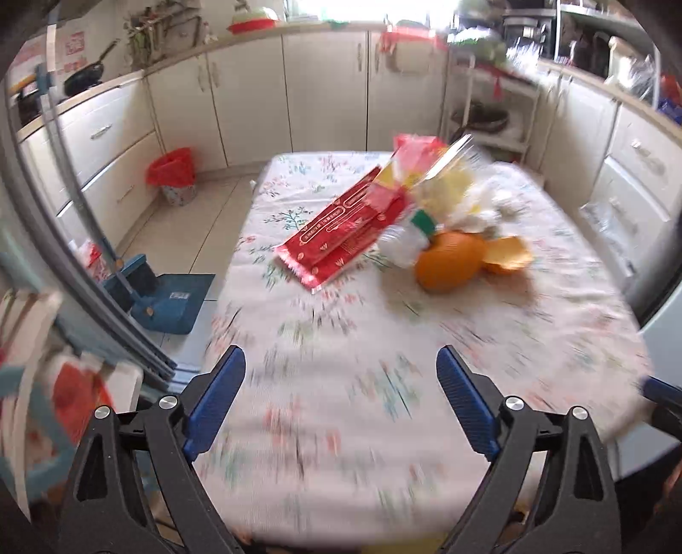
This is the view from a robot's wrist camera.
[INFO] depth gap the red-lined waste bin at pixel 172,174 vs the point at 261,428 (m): 0.859
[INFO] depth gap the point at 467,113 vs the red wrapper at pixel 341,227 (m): 0.559
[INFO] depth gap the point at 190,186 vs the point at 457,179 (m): 0.885
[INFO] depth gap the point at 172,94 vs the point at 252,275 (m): 0.630
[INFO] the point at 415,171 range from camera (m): 0.249
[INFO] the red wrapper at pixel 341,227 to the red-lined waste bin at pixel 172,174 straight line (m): 1.183
